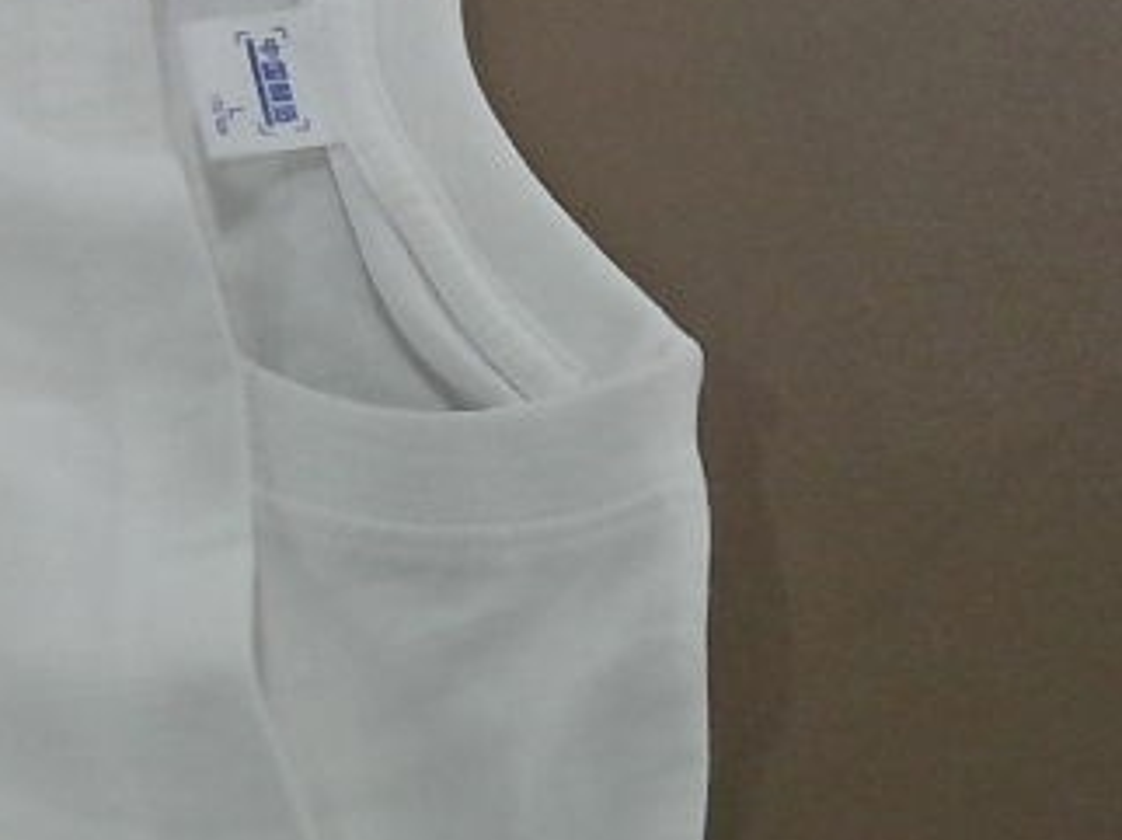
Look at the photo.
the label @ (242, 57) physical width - 2.3 cm.
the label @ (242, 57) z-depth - 30.9 cm.
